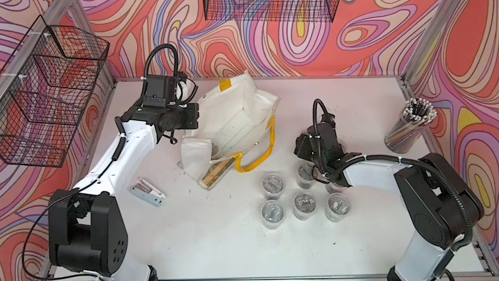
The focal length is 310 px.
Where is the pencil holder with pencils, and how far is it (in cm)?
(404, 134), 95.3 cm
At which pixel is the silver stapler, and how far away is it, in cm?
(145, 191), 90.5 cm
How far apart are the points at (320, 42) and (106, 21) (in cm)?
75.5
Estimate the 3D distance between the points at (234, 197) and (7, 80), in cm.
63.5
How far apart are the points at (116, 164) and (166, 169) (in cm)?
48.4
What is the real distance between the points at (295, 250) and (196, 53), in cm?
74.8
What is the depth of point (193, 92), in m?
0.75
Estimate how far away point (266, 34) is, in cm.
112.3
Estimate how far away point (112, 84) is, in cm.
123.4
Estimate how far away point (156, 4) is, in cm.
102.1
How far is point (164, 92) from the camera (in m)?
0.68
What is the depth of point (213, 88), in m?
0.90
